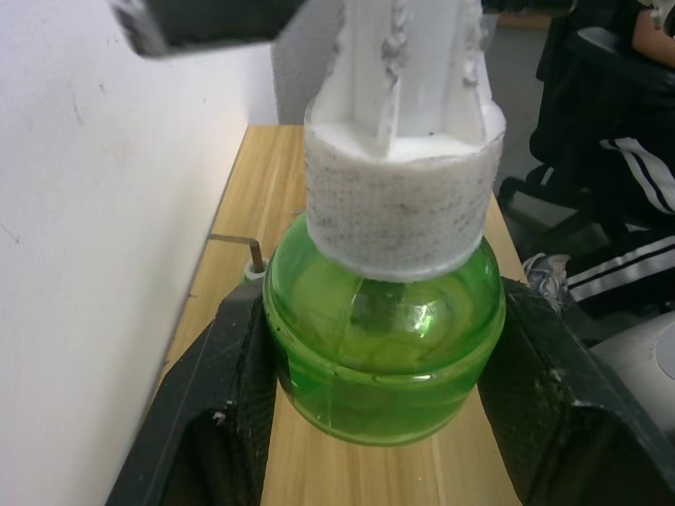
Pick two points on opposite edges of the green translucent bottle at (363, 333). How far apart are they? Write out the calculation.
Real size ≈ 3.7 cm
Endpoints: (268, 320), (490, 351)
Apparent size = sqrt((490 - 268)^2 + (351 - 320)^2) = 224 px
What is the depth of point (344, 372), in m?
0.063
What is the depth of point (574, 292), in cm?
93.0
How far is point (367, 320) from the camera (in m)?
0.062
